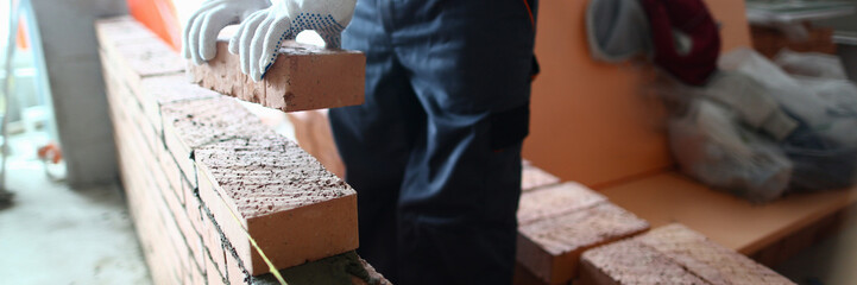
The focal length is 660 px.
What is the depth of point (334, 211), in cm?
69.1
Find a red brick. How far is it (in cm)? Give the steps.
Pixel: (290, 77)
Endpoints: (190, 73), (364, 80)
Span in the image = sqrt((364 - 190)**2 + (80 - 73)**2) = 174 px
Real span ~ 19.8 cm
Depth = focal length * real span / span in the image = 660 * 19.8 / 174 = 75.1 cm
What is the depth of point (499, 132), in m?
0.96
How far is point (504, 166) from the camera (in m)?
0.99
